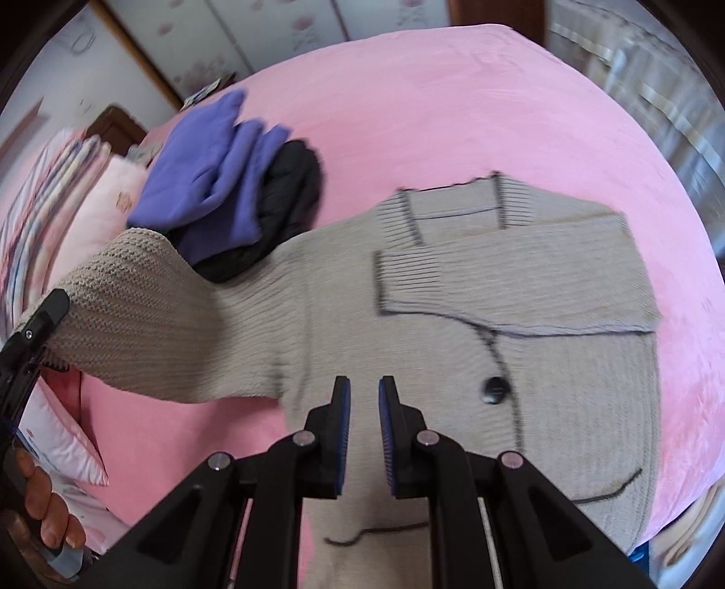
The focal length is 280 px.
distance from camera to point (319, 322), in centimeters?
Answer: 34 cm
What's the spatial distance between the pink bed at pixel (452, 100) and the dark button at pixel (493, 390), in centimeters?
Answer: 57 cm
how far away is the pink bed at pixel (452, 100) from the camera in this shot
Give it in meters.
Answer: 0.44 m
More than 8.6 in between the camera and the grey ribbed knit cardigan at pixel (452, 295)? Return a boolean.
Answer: True
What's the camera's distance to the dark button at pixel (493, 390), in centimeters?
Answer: 26 cm
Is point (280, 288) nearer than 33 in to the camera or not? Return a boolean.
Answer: True
